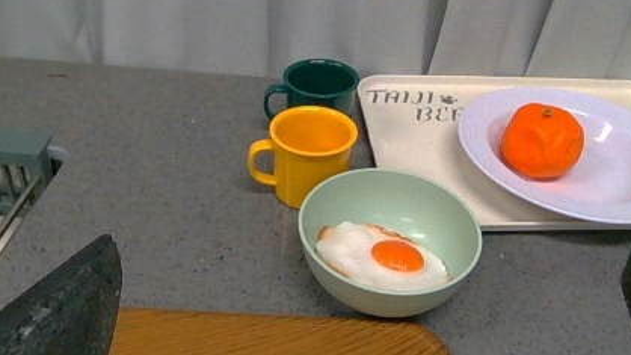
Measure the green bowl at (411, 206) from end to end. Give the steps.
Physical size ≈ 13.3 cm
Endpoints: (300, 214), (470, 271)
Apparent size = √((470 − 300)² + (271 − 214)²) = 179 px
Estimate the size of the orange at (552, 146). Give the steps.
Physical size ≈ 7.3 cm
Endpoints: (508, 124), (578, 159)
Apparent size = √((578 − 508)² + (159 − 124)²) = 78 px
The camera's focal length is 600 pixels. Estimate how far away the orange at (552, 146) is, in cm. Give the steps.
Distance = focal length × physical size ÷ apparent size = 600 × 7.3 ÷ 78 = 56.2 cm
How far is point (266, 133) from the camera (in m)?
0.66
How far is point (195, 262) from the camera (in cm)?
48.6
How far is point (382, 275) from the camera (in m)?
0.45
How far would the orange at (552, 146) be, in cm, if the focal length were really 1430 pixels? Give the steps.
Distance = focal length × physical size ÷ apparent size = 1430 × 7.3 ÷ 78 = 133.8 cm
